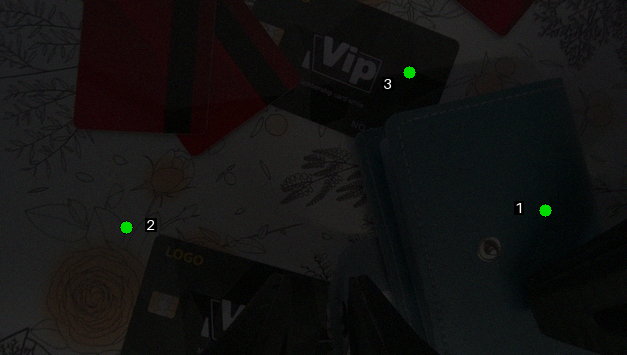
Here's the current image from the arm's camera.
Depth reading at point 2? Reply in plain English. The distance between the lens and point 2 is 0.127 m.
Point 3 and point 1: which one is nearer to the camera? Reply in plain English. In the comparison between point 3 and point 1, the closer to the camera is point 1.
